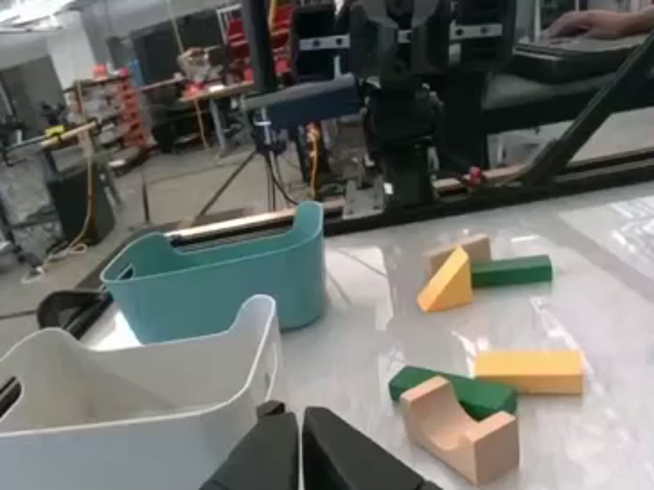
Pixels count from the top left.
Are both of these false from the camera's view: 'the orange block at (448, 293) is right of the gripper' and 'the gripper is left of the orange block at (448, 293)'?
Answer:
No
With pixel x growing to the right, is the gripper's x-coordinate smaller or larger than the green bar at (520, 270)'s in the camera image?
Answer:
Smaller
